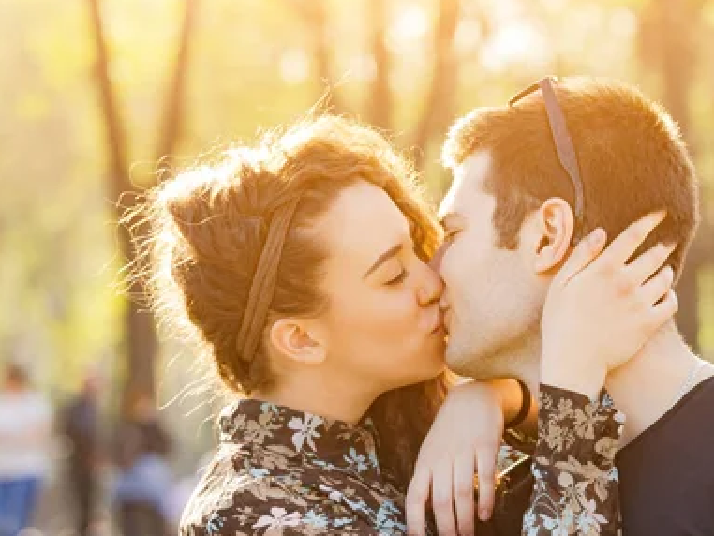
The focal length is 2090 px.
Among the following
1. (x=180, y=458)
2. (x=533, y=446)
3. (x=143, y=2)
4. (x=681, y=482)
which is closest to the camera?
(x=681, y=482)

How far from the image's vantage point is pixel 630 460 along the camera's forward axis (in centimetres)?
367

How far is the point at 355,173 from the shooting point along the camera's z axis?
13.6ft

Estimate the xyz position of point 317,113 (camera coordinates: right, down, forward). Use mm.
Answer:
(-91, -356, 4812)

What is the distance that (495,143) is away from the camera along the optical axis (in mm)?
3902

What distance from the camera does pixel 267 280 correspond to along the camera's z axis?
13.3 ft

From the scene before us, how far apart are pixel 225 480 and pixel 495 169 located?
77 cm

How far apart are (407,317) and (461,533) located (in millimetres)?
457

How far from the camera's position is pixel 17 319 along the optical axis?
4758 centimetres

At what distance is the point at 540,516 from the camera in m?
3.58

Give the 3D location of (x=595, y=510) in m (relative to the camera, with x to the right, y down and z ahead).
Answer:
(0.41, 0.42, 3.56)

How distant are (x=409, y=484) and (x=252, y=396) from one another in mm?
365

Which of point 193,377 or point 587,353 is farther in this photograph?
point 193,377

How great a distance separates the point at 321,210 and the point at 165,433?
17343 millimetres

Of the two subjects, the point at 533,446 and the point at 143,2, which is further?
the point at 143,2

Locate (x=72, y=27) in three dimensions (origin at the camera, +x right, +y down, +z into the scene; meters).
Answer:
(-3.76, -3.18, 27.63)

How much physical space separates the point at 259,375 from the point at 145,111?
2817cm

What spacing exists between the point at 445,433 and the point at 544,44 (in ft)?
84.0

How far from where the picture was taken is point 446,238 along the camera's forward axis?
4.03 meters

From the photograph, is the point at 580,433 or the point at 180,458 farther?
the point at 180,458

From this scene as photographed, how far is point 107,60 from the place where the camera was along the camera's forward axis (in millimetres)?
19248

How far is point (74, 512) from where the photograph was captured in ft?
70.0

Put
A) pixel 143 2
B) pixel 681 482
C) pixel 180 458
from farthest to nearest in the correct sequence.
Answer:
pixel 180 458 → pixel 143 2 → pixel 681 482
